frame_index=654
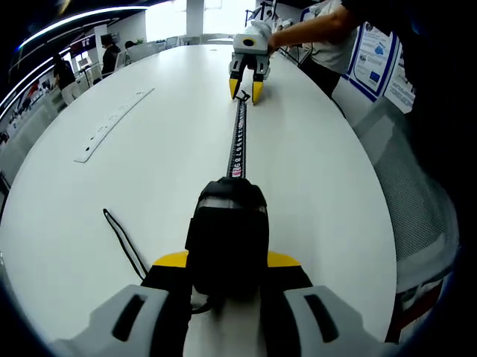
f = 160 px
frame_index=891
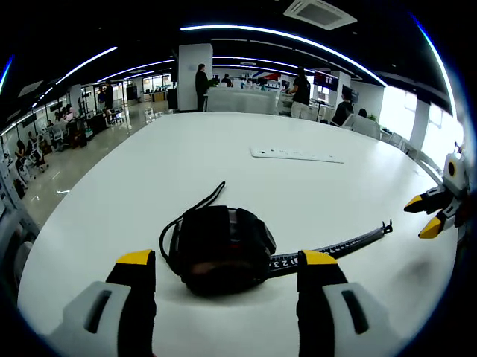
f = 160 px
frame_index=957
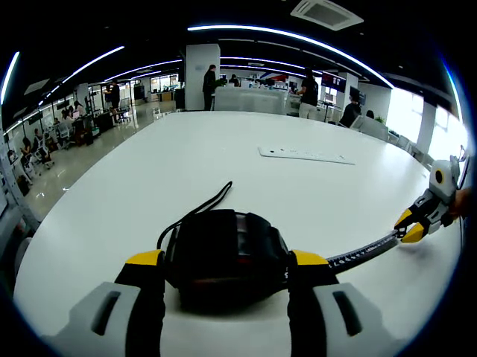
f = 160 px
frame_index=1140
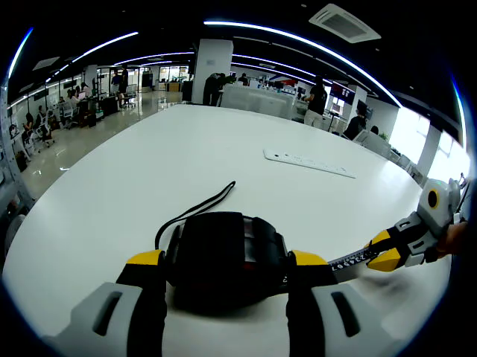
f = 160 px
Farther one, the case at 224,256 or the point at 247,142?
the point at 247,142
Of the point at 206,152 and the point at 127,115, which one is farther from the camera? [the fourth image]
the point at 127,115
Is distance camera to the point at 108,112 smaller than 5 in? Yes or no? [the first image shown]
no
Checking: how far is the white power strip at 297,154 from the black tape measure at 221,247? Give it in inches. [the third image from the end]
14.9 in
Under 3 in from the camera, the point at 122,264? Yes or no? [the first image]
no
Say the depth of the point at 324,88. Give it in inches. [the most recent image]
83.0 in
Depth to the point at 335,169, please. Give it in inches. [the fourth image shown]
14.9 in
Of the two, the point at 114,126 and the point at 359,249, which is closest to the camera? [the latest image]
the point at 359,249
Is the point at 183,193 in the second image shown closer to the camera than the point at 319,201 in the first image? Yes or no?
no
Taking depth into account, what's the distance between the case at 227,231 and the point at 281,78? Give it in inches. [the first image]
24.5 in
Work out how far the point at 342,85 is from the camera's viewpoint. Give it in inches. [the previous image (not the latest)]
92.6 in
